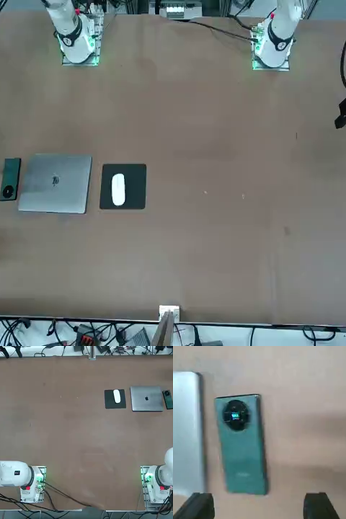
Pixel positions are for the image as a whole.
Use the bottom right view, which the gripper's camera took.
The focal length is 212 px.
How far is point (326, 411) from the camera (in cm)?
29.0
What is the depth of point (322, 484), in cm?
31.1
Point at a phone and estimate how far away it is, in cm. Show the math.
Position in the image: (243, 456)
Opposite edges: (237, 395), (246, 493)
Size in pixels = sqrt((246 - 237)^2 + (493 - 395)^2) = 98 px
True size ≈ 15.2 cm
Depth = focal length * true size / size in pixels = 212 * 15.2 / 98 = 32.9 cm
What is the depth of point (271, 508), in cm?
34.2
